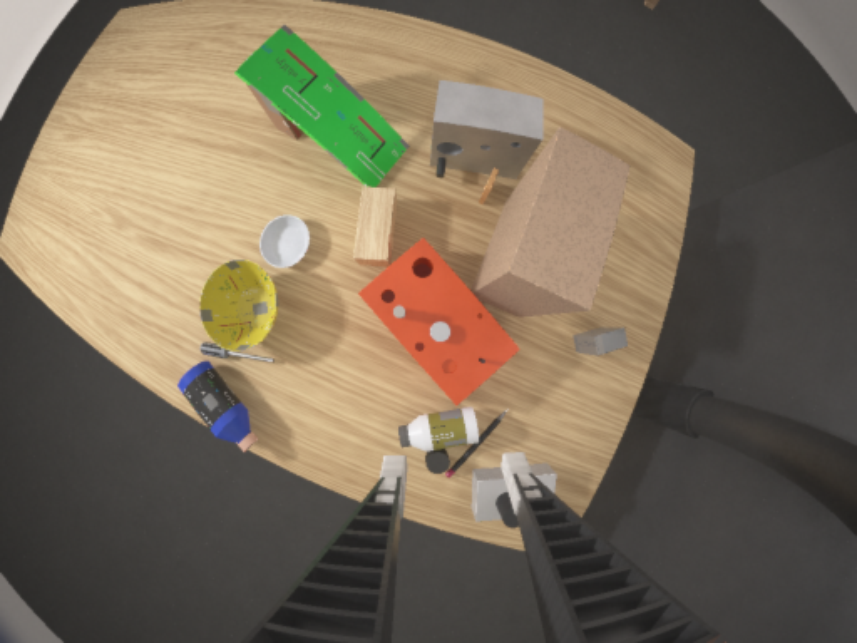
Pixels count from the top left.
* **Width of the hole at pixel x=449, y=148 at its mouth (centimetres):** 3.5
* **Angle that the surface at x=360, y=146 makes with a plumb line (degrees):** 49
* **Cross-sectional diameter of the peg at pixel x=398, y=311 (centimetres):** 1.3
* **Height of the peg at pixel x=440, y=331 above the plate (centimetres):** 1.2
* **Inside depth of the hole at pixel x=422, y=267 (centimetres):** 4.6
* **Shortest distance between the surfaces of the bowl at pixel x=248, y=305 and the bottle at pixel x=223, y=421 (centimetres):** 4.8
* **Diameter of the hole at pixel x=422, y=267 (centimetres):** 2.5
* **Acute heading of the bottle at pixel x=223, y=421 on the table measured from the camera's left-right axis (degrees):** 47
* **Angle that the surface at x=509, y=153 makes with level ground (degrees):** 89
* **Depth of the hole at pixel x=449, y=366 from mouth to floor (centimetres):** 0.5
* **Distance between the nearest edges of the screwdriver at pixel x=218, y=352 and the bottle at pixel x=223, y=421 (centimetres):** 0.9
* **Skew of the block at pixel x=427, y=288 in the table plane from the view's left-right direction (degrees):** 49
